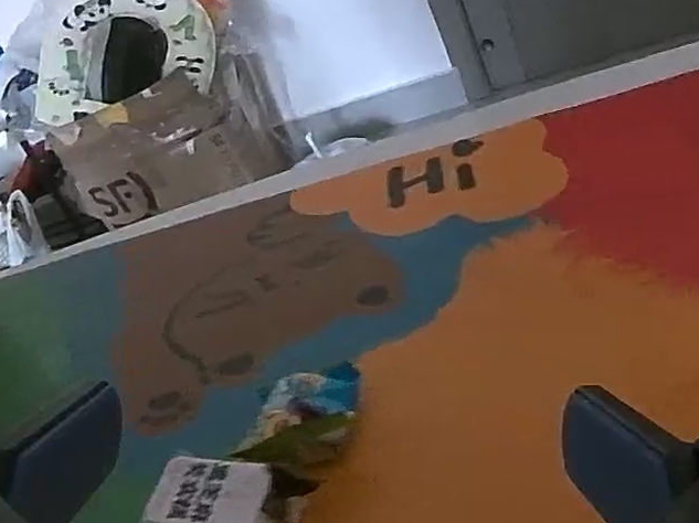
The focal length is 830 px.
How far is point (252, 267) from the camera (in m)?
0.444
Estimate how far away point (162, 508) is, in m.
0.281
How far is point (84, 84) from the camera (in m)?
1.657
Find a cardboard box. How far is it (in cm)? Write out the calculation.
Location: (156, 152)
Edge pixels: (72, 188), (243, 115)
Span in pixels = √((243 − 72)² + (188 − 115)²) = 186 px
Actual span ≈ 42.6 cm
Depth = focal length × actual span / span in pixels = 830 × 42.6 / 186 = 190.1 cm
